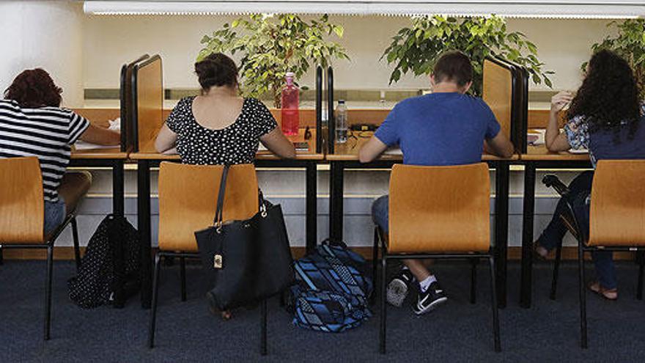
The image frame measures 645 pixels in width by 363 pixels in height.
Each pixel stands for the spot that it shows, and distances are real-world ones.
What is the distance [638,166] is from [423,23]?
1.91 meters

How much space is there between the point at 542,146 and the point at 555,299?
617 mm

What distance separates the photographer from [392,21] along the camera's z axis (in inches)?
289

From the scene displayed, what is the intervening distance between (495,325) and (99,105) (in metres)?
4.38

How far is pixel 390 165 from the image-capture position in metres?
3.64

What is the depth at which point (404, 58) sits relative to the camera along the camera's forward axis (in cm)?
495

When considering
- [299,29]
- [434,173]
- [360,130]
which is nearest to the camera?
[434,173]

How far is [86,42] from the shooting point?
286 inches

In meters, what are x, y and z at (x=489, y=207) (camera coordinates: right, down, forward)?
(0.56, 0.09, 3.18)

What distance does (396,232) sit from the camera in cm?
318

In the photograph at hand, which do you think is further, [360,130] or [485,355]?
[360,130]

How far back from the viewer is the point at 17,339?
10.9 feet

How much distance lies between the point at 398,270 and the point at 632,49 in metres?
2.65

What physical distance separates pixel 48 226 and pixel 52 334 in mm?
384

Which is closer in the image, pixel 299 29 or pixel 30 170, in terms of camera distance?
pixel 30 170

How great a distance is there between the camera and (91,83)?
7250 mm

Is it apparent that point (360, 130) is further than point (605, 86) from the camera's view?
Yes

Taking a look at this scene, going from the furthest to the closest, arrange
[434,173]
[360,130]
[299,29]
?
[299,29]
[360,130]
[434,173]

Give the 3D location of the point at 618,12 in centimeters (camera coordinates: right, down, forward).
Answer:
(126, -72, 406)

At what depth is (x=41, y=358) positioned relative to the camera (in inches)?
124

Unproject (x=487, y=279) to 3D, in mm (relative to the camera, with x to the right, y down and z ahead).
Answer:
(706, 418, 4082)

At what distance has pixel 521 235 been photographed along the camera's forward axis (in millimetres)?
4305

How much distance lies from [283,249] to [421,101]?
0.73 metres
